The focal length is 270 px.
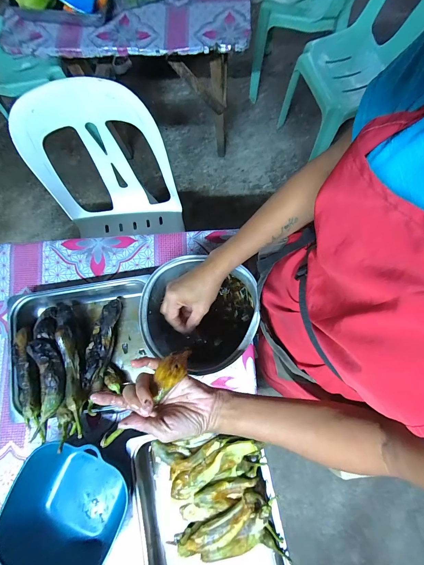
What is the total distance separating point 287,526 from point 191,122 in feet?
6.928

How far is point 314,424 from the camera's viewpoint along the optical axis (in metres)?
0.309

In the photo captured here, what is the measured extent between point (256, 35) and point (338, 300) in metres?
1.607

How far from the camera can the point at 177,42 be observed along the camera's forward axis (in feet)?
2.783

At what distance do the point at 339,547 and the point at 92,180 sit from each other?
2.147m

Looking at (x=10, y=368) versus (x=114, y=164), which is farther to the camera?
(x=114, y=164)

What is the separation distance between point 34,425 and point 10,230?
1.373 m

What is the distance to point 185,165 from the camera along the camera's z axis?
1515mm

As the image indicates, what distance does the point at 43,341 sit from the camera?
55.3 centimetres

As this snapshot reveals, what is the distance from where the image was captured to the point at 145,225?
1064 mm

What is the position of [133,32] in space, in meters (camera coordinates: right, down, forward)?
(-0.240, -0.796, 0.896)

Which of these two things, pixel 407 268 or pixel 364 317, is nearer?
pixel 407 268

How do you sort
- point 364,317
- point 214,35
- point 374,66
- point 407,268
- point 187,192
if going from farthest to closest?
point 187,192
point 374,66
point 214,35
point 364,317
point 407,268

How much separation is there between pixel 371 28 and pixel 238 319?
135.9 centimetres

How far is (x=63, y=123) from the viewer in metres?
0.768

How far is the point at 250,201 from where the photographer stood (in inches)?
54.25

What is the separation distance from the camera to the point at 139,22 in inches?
35.57

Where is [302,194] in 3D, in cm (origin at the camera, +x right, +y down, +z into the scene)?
(12.6, -11.8, 35.6)

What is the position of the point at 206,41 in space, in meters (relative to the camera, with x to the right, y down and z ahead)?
(-0.008, -0.746, 0.849)

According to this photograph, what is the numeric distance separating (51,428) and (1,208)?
4.714 ft

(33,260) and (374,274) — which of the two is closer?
(374,274)

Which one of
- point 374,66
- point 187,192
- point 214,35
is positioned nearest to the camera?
point 214,35

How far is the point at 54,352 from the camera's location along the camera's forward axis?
1.792 ft
